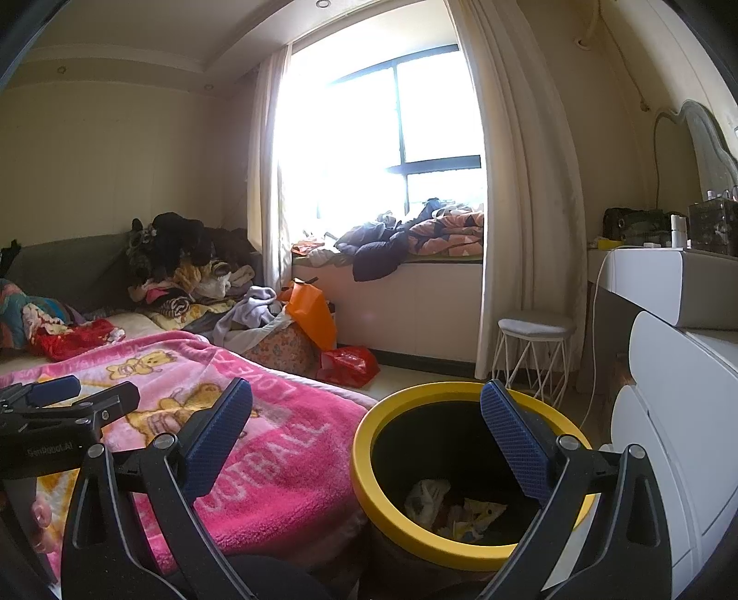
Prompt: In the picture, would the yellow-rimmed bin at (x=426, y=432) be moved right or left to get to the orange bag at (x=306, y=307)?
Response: Left

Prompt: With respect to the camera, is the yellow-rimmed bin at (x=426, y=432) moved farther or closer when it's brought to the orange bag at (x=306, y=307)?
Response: Farther

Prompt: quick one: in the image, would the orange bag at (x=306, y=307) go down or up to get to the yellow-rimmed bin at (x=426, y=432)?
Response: Down

